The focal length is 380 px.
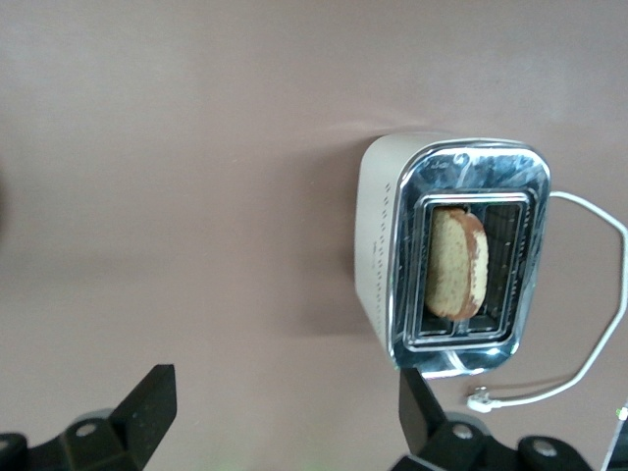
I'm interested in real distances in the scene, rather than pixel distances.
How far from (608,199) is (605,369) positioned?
316 mm

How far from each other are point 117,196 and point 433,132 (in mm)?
412

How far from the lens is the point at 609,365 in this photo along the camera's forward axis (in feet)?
2.19

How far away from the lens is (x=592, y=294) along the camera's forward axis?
24.40 inches

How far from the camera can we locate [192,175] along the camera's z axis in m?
0.49

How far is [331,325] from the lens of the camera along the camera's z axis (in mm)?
577

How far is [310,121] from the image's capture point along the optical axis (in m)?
0.49

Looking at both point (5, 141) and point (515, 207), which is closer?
point (515, 207)

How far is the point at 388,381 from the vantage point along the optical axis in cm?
62.0

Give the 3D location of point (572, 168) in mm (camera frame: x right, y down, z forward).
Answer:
(375, -101, 551)

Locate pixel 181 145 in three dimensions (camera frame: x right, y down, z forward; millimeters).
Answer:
(-171, -115, 477)

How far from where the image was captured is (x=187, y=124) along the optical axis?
47.1cm

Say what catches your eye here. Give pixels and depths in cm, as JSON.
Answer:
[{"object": "brown-crusted slice", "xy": [453, 263], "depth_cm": 35.3}]

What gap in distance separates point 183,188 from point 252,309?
0.644 ft

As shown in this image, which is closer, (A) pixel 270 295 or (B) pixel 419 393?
(B) pixel 419 393

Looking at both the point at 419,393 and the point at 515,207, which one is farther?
the point at 515,207

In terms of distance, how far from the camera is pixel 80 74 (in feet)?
1.45

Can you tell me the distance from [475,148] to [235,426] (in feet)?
1.78
